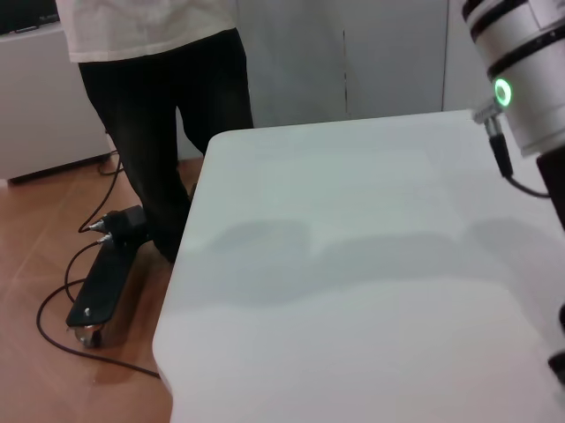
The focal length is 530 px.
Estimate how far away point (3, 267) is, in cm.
174.8
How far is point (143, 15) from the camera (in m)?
1.173
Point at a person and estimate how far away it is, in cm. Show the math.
Position in the image: (163, 97)
Endpoints: (109, 133), (247, 90)
Span in the image = √((247 − 109)² + (133 − 90)²) = 145 px
True span ≈ 37.0 cm
Depth = focal length × true span ÷ span in the image = 530 × 37.0 ÷ 145 = 135.2 cm
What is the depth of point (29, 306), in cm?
157.3
